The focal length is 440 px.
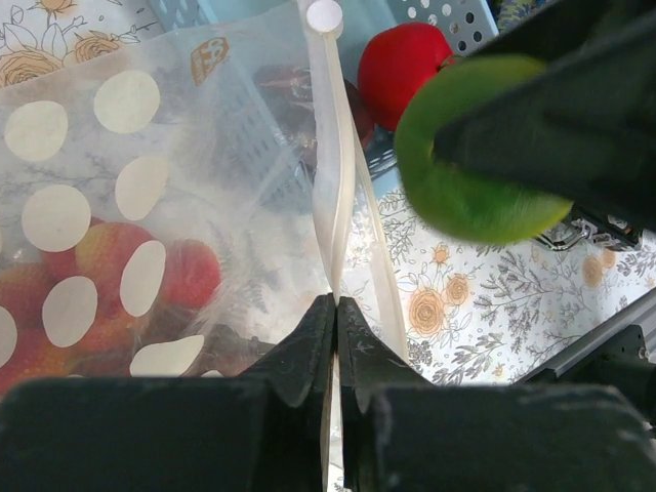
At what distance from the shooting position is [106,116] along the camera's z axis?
0.889 feet

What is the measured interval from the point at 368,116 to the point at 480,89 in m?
0.198

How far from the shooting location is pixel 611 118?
4.84 inches

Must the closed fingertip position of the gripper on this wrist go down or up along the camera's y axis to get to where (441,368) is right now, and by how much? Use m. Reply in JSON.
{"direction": "down", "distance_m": 0.091}

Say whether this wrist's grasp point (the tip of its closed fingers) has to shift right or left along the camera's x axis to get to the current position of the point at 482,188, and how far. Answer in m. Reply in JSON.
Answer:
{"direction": "right", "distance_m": 0.051}

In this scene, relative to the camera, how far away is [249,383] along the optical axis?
0.035 meters

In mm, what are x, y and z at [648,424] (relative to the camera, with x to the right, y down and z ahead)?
(321, 179, 425)

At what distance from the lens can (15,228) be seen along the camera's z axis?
247mm

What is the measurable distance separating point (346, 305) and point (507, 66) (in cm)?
10.4

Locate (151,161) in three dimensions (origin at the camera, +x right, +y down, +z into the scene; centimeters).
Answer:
(-10.9, -5.2, 27.6)

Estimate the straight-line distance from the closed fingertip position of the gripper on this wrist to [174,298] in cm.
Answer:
13.9

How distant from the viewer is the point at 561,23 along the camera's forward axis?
171 mm

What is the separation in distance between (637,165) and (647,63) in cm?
2.9

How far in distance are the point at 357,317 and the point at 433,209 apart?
0.063m

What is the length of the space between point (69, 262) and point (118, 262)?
2.5 centimetres

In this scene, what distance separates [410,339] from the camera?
0.379 meters

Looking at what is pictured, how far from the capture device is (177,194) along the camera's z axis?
27.7 cm

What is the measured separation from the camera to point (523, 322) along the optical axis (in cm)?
45.0

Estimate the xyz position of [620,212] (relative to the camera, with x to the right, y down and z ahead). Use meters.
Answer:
(0.090, -0.010, 0.132)

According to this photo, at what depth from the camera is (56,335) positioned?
0.765 ft

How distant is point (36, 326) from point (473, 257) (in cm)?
34.9

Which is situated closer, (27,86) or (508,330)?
(27,86)

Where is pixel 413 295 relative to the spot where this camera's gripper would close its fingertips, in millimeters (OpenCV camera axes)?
(72, 23, 234)

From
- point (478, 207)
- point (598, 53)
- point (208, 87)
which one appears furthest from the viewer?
point (208, 87)

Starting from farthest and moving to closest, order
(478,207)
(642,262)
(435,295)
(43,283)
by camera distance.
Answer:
(642,262)
(435,295)
(43,283)
(478,207)

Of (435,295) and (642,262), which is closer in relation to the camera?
(435,295)

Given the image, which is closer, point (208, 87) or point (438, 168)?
point (438, 168)
